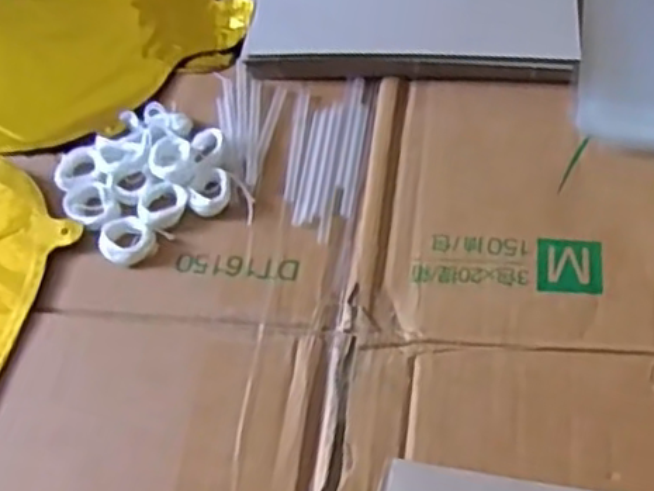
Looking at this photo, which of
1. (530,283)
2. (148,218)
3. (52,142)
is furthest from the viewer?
(52,142)

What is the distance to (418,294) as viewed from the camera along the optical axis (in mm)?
427

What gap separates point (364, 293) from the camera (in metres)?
0.431

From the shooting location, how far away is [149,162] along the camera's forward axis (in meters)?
0.487

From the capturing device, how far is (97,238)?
1.534 feet

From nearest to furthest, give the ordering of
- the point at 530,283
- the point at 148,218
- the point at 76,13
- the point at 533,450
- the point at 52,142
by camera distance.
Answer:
the point at 533,450 → the point at 530,283 → the point at 148,218 → the point at 52,142 → the point at 76,13

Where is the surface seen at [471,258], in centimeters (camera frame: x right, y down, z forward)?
(7.7, 0.7, 43.5)

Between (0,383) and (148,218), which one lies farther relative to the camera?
(148,218)

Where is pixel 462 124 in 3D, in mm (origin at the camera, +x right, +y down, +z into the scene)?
(80, -70, 491)

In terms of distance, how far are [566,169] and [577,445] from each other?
16.5 cm

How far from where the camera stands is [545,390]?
0.383m

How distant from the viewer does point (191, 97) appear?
0.530 meters

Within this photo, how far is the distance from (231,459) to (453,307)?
0.129 m

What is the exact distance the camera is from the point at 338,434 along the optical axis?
39.1 cm

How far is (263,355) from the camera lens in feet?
1.375

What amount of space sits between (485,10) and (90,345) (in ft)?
1.008

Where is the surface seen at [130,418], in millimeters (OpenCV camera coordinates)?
(-89, 81, 406)

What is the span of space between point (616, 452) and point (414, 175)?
19.2 cm

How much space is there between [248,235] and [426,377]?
13.0 centimetres

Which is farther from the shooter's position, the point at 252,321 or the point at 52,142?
the point at 52,142

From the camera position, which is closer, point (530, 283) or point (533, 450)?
point (533, 450)

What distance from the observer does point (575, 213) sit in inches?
17.46

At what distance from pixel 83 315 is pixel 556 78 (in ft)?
0.963
